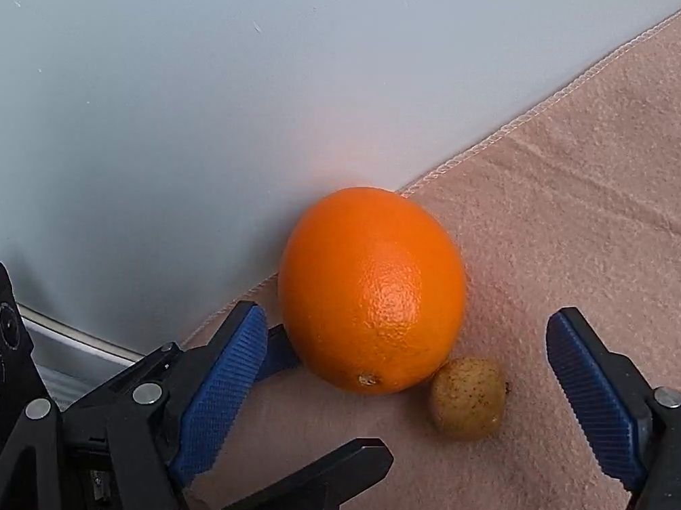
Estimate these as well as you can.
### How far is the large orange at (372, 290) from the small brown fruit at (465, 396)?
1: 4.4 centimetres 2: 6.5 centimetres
1: 4.4 centimetres

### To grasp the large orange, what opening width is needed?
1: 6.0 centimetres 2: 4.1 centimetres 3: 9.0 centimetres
1: 6.0 centimetres

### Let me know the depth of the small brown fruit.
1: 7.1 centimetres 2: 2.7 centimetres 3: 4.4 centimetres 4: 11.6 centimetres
4: 11.6 centimetres

